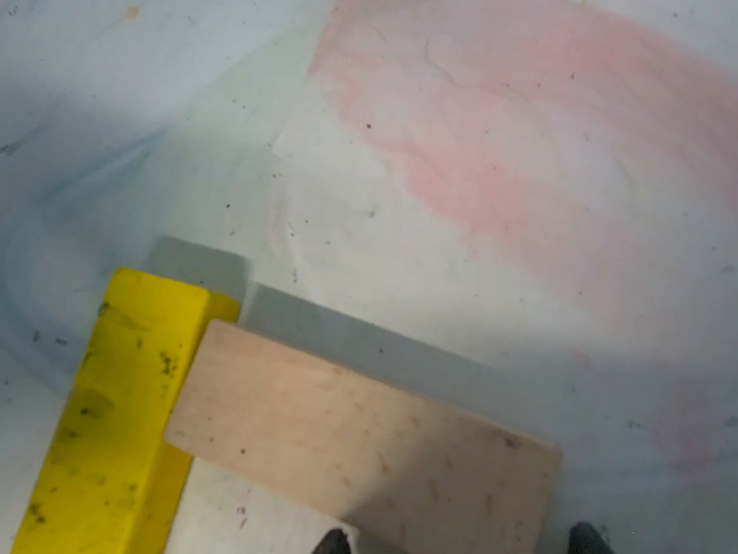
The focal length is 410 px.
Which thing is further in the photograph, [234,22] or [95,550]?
[234,22]

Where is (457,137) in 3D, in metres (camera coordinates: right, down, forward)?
(0.027, -0.038, 0.122)

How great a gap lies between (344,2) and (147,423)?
13.1cm

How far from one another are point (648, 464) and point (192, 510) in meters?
0.117

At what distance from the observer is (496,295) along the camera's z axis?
0.107 m

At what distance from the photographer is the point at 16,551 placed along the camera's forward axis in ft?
0.370

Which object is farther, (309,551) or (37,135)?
(37,135)

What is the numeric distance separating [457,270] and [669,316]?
0.055 meters

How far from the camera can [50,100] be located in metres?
0.174

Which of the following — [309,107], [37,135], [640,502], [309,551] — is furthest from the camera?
[37,135]

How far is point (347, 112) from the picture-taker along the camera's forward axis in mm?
135

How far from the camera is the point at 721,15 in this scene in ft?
0.353

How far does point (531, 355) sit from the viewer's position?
0.100 meters

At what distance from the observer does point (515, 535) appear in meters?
0.078

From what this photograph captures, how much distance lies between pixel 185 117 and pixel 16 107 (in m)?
0.068

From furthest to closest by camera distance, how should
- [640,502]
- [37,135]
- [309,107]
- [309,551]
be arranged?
1. [37,135]
2. [309,107]
3. [309,551]
4. [640,502]

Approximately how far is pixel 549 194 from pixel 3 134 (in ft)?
0.620

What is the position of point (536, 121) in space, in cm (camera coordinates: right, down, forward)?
(4.9, -4.2, 11.6)

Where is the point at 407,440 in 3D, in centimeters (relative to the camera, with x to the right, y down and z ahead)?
(0.9, 3.4, 9.0)

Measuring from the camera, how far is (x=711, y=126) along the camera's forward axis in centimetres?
10.1

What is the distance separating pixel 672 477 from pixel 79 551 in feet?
0.459

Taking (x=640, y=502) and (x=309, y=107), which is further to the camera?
(x=309, y=107)

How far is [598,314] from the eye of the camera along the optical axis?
0.320 feet
